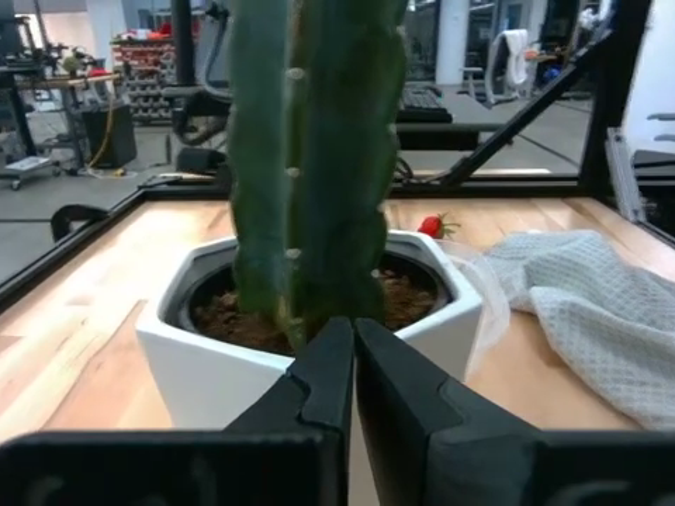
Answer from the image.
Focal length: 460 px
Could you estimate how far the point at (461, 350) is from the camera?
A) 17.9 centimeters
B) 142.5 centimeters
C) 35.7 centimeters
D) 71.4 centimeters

A

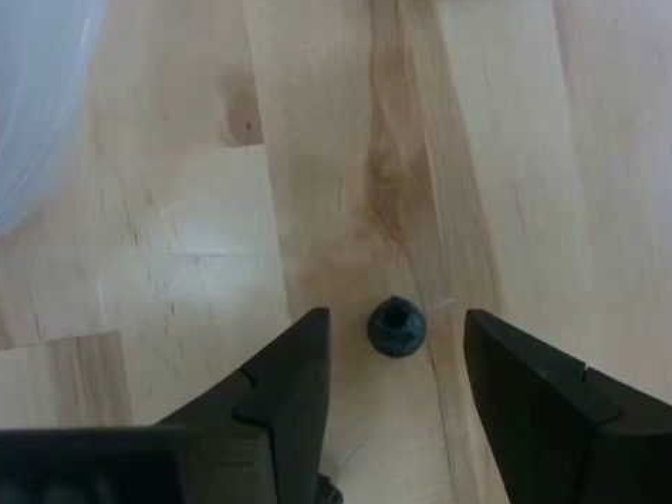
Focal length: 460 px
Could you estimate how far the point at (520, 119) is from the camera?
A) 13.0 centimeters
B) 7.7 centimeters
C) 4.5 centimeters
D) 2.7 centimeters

A

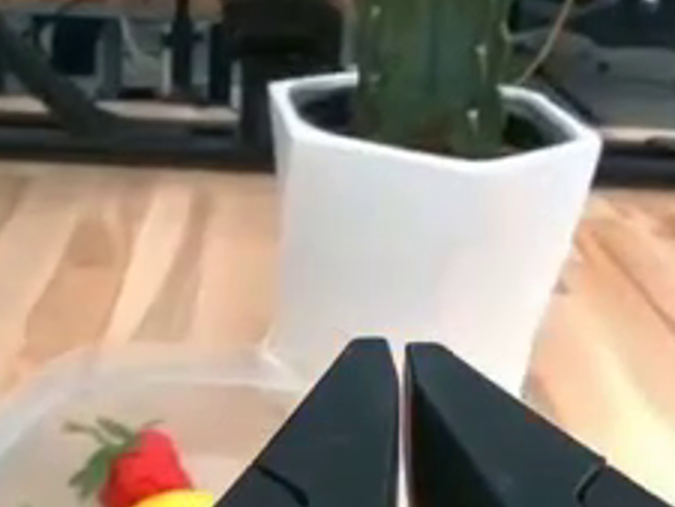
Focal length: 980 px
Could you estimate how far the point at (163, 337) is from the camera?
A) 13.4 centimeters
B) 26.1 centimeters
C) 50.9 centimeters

C

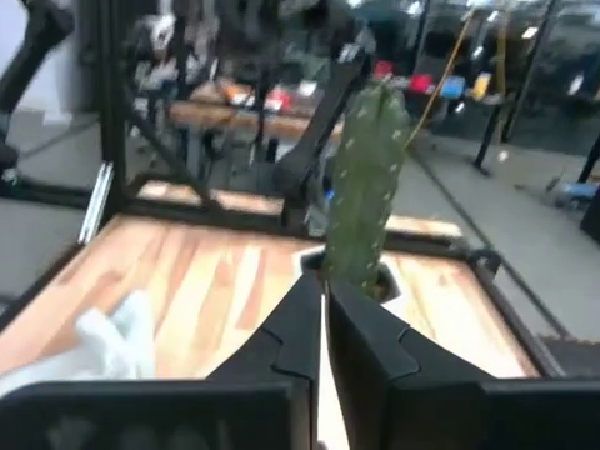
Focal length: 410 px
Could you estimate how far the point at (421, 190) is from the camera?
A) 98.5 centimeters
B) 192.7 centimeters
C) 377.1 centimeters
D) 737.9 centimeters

C

